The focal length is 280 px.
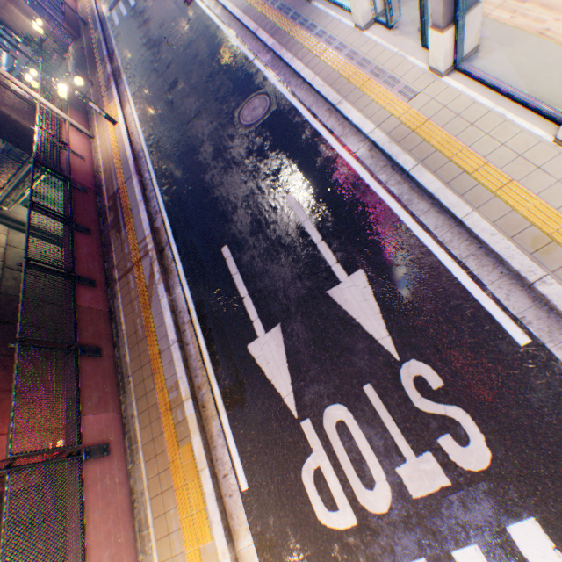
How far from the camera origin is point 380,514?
4.10 metres

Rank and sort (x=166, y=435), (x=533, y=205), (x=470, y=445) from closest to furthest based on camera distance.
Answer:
1. (x=470, y=445)
2. (x=533, y=205)
3. (x=166, y=435)

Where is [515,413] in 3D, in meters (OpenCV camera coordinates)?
(3.14, 1.76, 3.75)

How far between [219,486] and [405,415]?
3722 millimetres

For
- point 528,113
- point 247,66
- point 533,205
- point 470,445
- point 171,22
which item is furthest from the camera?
point 171,22

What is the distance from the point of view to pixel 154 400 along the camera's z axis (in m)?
6.57

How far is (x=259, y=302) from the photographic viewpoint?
627cm

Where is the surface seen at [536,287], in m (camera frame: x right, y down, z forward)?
(3.54, 0.09, 3.89)

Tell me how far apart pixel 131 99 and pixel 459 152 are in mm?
14757

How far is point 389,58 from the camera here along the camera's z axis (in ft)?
21.0

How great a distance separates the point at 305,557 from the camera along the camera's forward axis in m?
4.38

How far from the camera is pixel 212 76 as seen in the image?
10375mm

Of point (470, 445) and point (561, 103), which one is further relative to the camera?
point (561, 103)

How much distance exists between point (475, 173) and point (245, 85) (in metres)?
7.78

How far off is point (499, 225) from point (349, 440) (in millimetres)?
4130

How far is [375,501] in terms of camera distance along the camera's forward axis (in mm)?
4172

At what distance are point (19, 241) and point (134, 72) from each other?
46.0 feet

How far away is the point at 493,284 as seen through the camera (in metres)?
4.30

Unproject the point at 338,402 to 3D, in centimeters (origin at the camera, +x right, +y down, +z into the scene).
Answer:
(99, 210, 484)

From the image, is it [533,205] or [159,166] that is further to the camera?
[159,166]

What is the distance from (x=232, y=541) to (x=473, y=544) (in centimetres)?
375

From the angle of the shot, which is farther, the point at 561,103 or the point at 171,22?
the point at 171,22

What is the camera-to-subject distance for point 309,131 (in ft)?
23.5
